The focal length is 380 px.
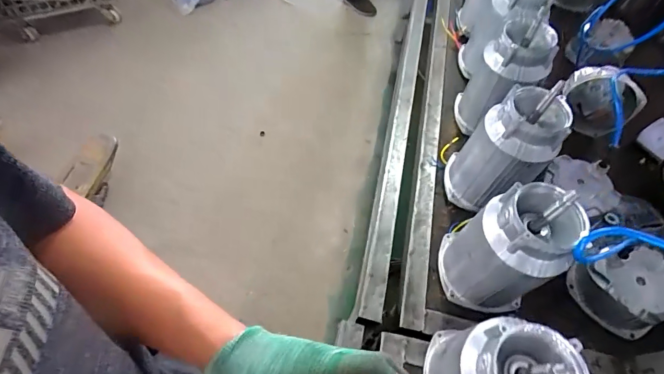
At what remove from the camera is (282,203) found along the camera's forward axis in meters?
1.889

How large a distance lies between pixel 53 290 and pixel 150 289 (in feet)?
0.334

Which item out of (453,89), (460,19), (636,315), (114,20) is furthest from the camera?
(114,20)

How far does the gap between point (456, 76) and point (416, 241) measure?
0.460m

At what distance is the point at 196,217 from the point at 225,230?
185 millimetres

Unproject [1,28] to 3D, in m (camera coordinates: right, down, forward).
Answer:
(-1.885, -0.903, 2.055)

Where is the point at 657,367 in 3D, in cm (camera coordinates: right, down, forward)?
(44.6, 24.6, 53.9)

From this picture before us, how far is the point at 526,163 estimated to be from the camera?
0.581 meters

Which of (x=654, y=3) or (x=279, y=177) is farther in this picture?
(x=279, y=177)

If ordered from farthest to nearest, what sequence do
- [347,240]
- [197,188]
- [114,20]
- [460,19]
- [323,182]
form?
[114,20] > [197,188] > [323,182] > [347,240] > [460,19]

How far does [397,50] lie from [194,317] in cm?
230.7

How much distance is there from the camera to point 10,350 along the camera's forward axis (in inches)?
7.33

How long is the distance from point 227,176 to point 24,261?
1837 mm

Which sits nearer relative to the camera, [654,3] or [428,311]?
[428,311]

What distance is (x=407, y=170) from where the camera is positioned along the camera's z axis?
78.7cm

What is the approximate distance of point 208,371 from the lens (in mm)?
294

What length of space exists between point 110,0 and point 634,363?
2750 millimetres

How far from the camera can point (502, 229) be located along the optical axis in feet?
1.596

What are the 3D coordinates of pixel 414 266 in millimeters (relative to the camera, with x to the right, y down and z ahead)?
(141, 137, 660)

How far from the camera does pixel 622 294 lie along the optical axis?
0.579 meters

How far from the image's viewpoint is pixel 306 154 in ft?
5.910

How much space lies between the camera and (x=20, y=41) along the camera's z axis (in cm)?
212.4
